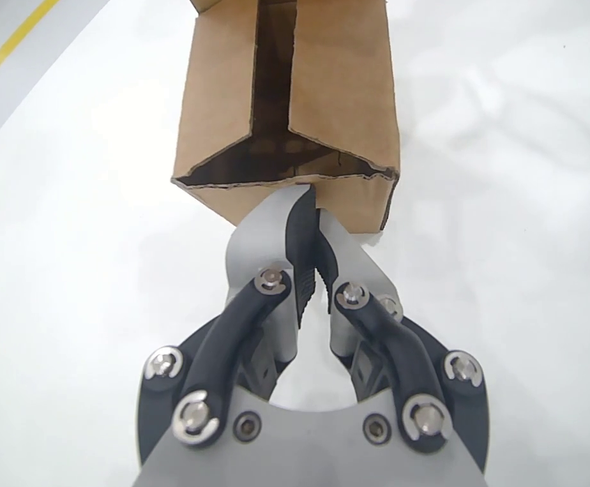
In this image, the depth of point <400, 371> is roughly 6.9 centimeters.
Looking at point <182, 309> and point <379, 385>, what sits nearer the lens is point <379, 385>.
Point <5, 401> is farther from the camera than point <499, 151> by 2.7 centimeters.
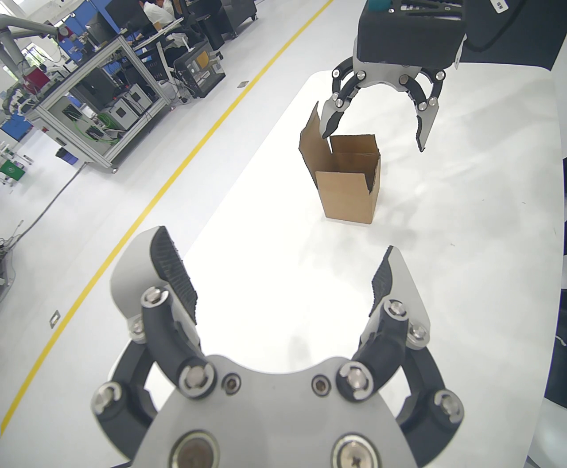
In this image, the depth of the carton seen at <347, 195> is roughly 32.4 centimeters.
Looking at point <65, 144> and point <452, 334>, what sits nearer the lens is point <452, 334>.
Point <157, 170> is farther from the camera than point <203, 220> by 56.6 centimeters.
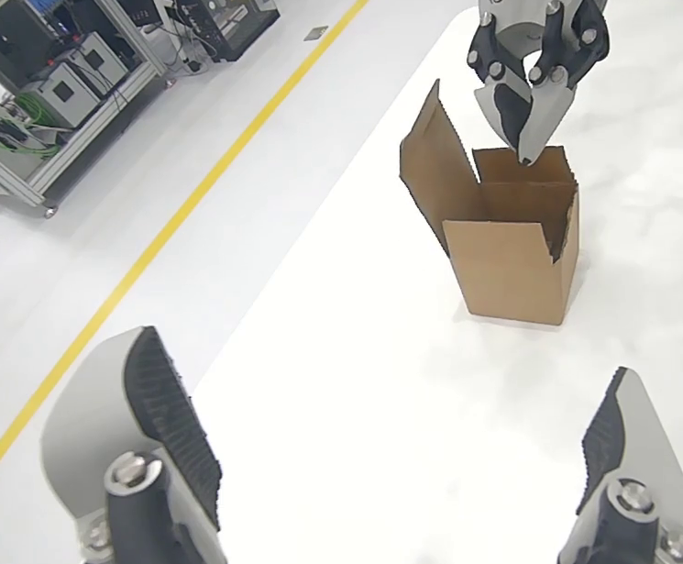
In this image, the depth of point <677, 285> is roughly 32.7 centimeters.
Looking at the carton seen at <509, 270> and point <680, 554>, what sits nearer the lens is point <680, 554>.
Point <188, 171> is farther from the camera than point <387, 284> by 181.1 centimeters.
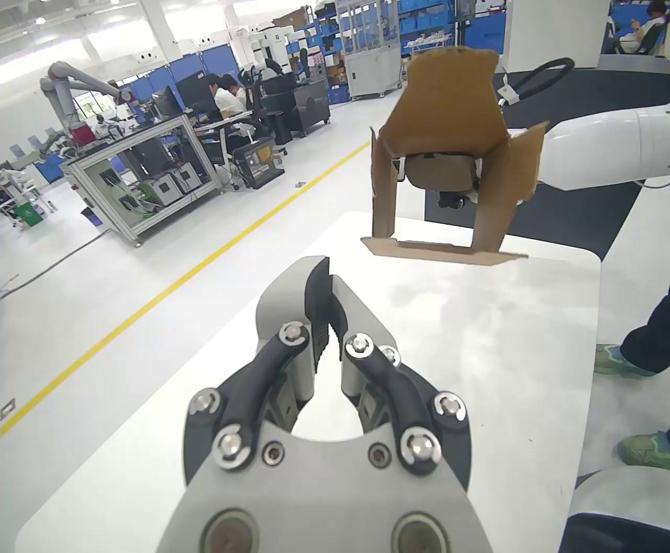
In this image, the depth of point <529, 531> is roughly 22.7 centimeters.
Looking at point <417, 33> and point <75, 231>, what sits nearer the lens is point <75, 231>.
Point <212, 256> is farther from the camera than point <109, 395> by 74.2 centimeters.
